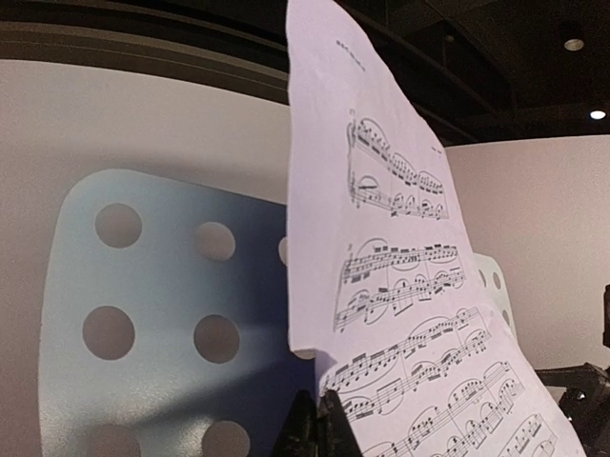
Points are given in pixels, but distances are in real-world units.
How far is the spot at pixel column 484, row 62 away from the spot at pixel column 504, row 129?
3.7 feet
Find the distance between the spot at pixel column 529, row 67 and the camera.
6.9 feet
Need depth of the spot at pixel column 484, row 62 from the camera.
7.9 feet
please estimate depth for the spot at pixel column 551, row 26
4.8 feet
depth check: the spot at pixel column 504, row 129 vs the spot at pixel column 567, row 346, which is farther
the spot at pixel column 504, row 129
